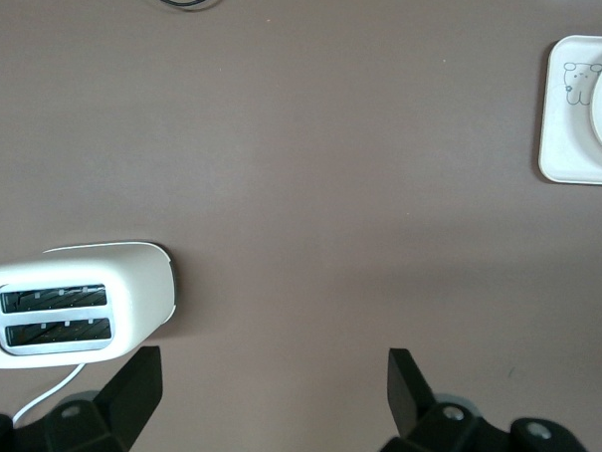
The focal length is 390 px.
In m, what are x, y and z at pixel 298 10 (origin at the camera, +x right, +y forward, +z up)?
(-0.005, 0.586, 0.330)

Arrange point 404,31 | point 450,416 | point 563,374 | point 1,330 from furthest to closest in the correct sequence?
point 563,374
point 404,31
point 1,330
point 450,416

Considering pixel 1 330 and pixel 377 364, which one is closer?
pixel 1 330

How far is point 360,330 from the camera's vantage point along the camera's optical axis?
0.623 metres

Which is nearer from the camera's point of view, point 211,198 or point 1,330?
point 1,330

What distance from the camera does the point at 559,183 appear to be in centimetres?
60.9

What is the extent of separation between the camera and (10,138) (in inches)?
23.43

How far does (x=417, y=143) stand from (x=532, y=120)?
0.185 m

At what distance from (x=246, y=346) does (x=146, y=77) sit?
1.484 ft

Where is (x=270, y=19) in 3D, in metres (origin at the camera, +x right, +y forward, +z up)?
(-0.047, 0.586, 0.316)

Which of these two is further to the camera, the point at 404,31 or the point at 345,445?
the point at 345,445

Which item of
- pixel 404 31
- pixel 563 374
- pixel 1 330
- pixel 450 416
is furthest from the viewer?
pixel 563 374

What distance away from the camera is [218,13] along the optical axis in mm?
585

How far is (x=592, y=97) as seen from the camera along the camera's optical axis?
58.8cm

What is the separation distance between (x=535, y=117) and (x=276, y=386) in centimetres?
59.5

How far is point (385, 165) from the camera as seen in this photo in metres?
0.604

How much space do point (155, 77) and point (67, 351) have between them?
408 mm

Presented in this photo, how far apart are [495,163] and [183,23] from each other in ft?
1.741

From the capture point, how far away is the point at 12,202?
1.977 feet

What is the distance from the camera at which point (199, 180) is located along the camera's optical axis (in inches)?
23.74

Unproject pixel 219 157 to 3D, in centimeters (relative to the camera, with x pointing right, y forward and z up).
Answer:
(-12.7, 60.1, 10.6)

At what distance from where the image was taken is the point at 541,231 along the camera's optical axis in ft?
2.014

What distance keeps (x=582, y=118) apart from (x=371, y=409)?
57.1 cm
